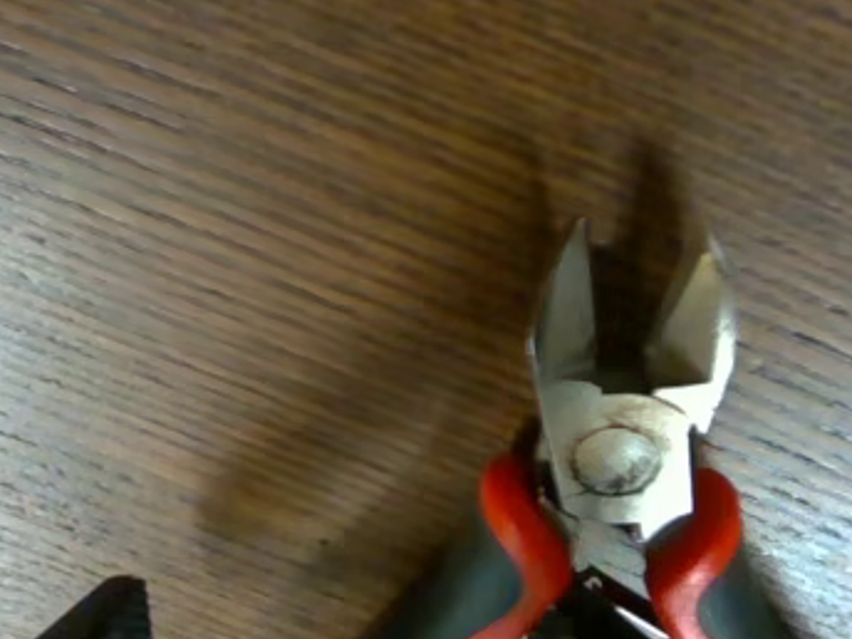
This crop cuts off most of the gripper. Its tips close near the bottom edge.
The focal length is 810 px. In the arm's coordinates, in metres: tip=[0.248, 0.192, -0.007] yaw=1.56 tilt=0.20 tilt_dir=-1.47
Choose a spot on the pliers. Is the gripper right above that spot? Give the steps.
Pliers: at (605, 518)
Where the gripper would land: (346, 583)
Error right in the picture ≈ 0.027 m
Error up in the picture ≈ 0.022 m
Picture right, in the arm's axes = (cos(yaw), sin(yaw)) = (cos(1.56), sin(1.56)) = (0.011, 1.000)
Picture up, in the arm's axes = (-sin(yaw), cos(yaw)) = (-1.000, 0.011)
Move = error right * picture right + error up * picture up = 0.027 * (0.011, 1.000) + 0.022 * (-1.000, 0.011) = (-0.022, 0.027) m
Target = tip + move = (0.248, 0.192) + (-0.022, 0.027) = (0.226, 0.219) m
Length of the move = sqrt((-0.022)^2 + 0.027^2) = 0.035 m
Lined up (within 0.02 m)? 0.035 >= 0.02, so no
